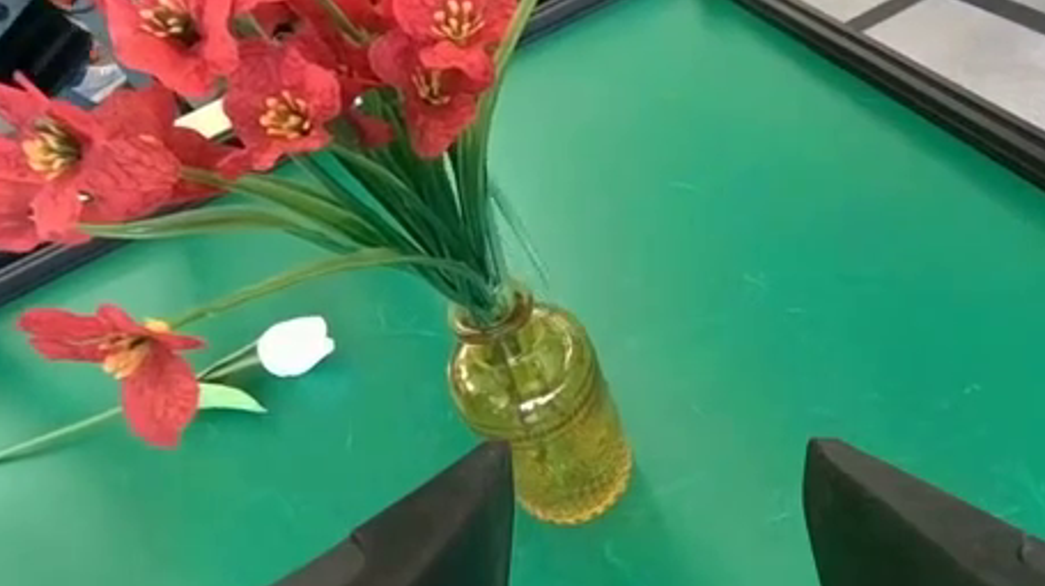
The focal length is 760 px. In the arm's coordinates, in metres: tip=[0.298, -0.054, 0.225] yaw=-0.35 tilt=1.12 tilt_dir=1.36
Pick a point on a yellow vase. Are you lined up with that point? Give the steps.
Yellow vase: pixel (536, 419)
Spot straight below the gripper: below the image
Gap right in the image: about -0.069 m
Gap up in the image: about 0.120 m
Image right, in the arm's axes = (cos(yaw), sin(yaw)) = (cos(-0.35), sin(-0.35)) = (0.939, -0.343)
Image up, in the arm's axes = (-sin(yaw), cos(yaw)) = (0.343, 0.939)
Move = gap right * image right + gap up * image up = -0.069 * (0.939, -0.343) + 0.120 * (0.343, 0.939) = (-0.024, 0.136) m
Target = tip + move = (0.298, -0.054) + (-0.024, 0.136) = (0.274, 0.082) m
Distance to move = sqrt((-0.024)^2 + 0.136^2) = 0.138 m
Lined up (within 0.02 m)? 0.138 >= 0.02, so no
